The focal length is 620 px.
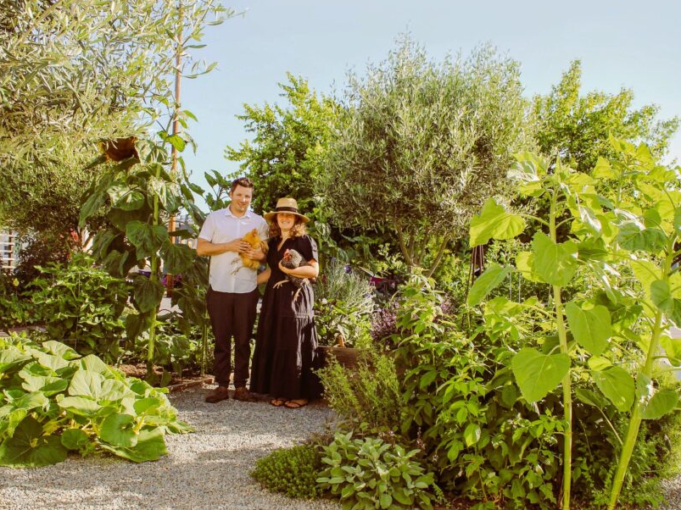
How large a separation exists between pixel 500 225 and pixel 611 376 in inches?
28.3

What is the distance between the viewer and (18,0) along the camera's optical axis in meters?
3.67

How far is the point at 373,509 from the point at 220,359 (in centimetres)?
265

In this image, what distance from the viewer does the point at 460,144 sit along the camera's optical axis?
914 cm

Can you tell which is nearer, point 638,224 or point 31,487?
point 638,224

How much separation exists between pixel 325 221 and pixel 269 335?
531 centimetres

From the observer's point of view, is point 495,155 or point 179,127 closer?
point 179,127

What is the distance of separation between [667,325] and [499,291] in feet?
23.2

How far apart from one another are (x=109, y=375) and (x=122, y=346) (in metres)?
2.27

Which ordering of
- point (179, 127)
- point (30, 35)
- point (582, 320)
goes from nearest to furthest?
point (582, 320)
point (30, 35)
point (179, 127)

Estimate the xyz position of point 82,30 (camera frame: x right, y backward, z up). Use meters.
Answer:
(-1.48, -3.55, 1.29)

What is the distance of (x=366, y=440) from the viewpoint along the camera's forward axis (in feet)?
9.88

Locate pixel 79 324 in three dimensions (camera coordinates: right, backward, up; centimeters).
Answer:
(-228, -536, -61)

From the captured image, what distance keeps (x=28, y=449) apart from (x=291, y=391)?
208cm

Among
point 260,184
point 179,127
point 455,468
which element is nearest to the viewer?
point 455,468

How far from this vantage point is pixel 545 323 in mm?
2948

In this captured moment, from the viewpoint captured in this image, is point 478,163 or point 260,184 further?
point 260,184

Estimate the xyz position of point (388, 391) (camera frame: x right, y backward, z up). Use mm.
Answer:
(261, -3318, -740)

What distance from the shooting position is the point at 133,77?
13.0 ft

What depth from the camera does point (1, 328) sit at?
894 centimetres

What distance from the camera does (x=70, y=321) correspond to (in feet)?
17.5

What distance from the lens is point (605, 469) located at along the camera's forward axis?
9.32 feet

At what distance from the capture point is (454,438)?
2.80 metres
